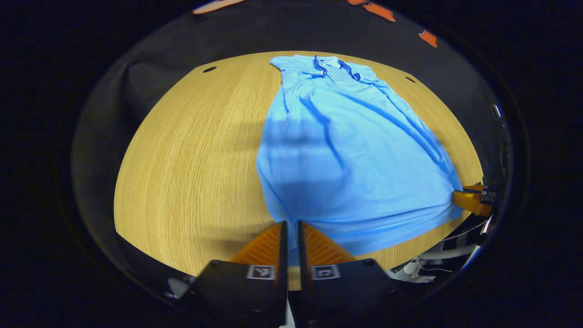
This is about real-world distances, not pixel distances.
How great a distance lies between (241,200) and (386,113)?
27.9cm

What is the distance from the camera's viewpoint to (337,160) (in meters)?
0.170

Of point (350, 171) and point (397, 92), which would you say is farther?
point (397, 92)

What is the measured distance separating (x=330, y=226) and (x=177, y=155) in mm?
251

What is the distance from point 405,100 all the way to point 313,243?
16.17 inches

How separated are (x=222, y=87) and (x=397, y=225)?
444 millimetres

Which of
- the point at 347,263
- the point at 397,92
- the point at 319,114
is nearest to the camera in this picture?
the point at 347,263

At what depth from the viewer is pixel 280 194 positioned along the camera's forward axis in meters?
0.155

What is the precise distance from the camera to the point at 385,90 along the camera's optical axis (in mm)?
254

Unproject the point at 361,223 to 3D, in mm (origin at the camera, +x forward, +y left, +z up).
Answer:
(136, -78, -70)

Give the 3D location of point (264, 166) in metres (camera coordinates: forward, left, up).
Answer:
(0.171, 0.032, 0.001)

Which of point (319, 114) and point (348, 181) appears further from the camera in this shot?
point (319, 114)

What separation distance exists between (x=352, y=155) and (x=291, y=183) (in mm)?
87

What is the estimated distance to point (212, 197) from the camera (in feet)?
0.506

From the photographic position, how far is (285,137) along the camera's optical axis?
19.0 centimetres

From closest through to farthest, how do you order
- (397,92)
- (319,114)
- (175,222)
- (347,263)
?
(347,263) → (175,222) → (319,114) → (397,92)

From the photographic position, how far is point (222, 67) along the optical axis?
35.6 centimetres

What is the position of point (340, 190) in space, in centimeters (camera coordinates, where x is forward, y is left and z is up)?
(15.3, -5.5, -3.0)

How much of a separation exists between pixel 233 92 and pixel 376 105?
288 mm

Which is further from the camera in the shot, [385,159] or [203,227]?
[385,159]

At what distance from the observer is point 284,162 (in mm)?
173

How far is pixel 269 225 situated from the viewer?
0.460 feet

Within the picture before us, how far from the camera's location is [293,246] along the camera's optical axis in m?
0.124
